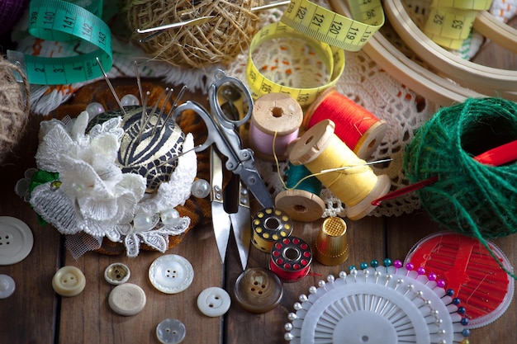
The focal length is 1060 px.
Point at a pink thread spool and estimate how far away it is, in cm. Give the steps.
Pixel: (274, 124)
Edge pixels: (264, 159), (282, 93)
Size in pixels = √((282 - 264)² + (159 - 93)²) = 68 px
True size ≈ 3.8 cm
Depth = focal length · true size / size in pixels = 1060 · 3.8 / 68 = 59.2 cm
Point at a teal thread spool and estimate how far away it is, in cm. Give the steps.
Pixel: (301, 195)
Edge pixels: (295, 165), (306, 221)
Size in pixels = √((306 - 295)² + (221 - 165)²) = 57 px
True size ≈ 3.1 cm
Depth = focal length · true size / size in pixels = 1060 · 3.1 / 57 = 57.6 cm
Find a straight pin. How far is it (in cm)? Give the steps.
Pixel: (111, 86)
Edge pixels: (96, 57), (125, 115)
Size in pixels = √((125 - 96)² + (115 - 57)²) = 65 px
True size ≈ 3.5 cm
Depth = focal length · true size / size in pixels = 1060 · 3.5 / 65 = 57.1 cm
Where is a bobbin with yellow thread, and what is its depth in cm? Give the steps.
Pixel: (342, 180)
Edge pixels: (303, 134), (374, 205)
Size in pixels = √((374 - 303)² + (205 - 134)²) = 100 px
True size ≈ 5.4 cm
Depth = focal length · true size / size in pixels = 1060 · 5.4 / 100 = 57.2 cm
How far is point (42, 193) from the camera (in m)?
0.549
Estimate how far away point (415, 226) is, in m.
0.588
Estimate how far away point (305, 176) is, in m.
0.578
